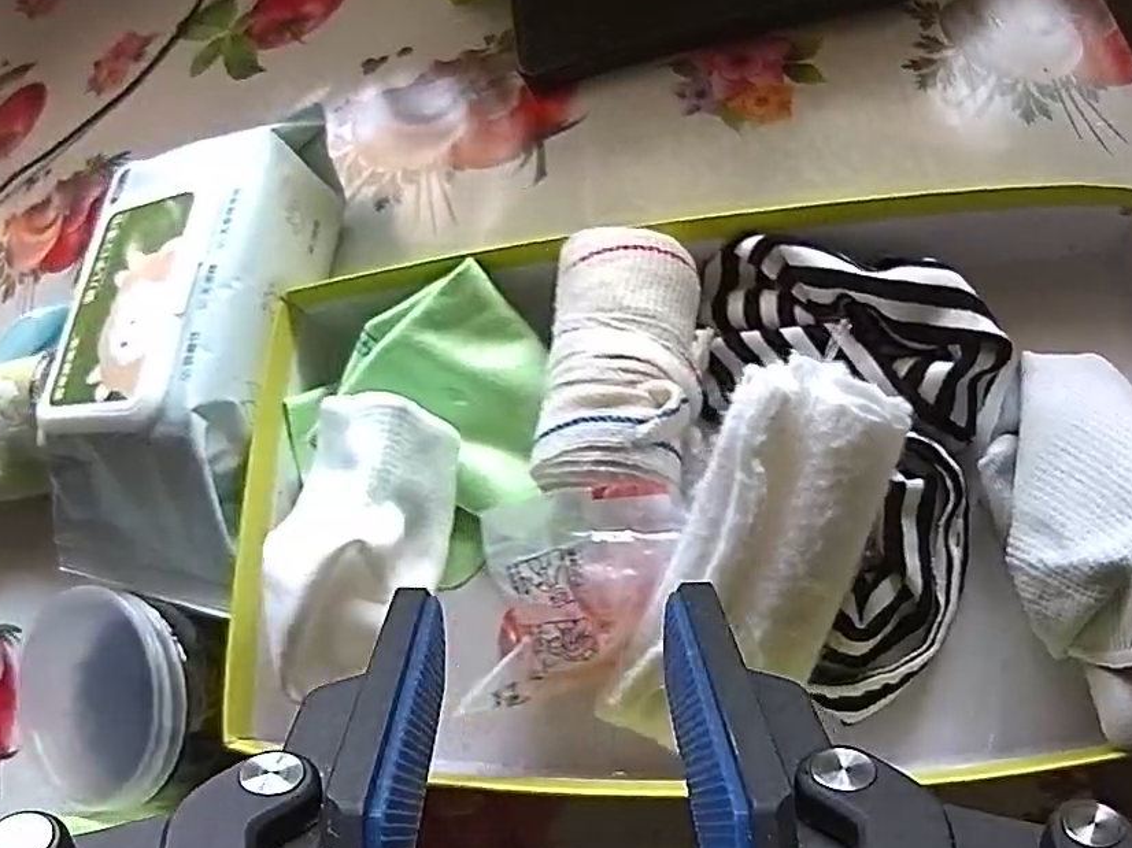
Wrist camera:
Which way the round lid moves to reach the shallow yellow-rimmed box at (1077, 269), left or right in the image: right.
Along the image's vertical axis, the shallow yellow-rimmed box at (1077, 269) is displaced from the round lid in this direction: up.
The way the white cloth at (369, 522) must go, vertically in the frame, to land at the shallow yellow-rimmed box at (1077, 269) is up.
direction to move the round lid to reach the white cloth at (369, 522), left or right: right
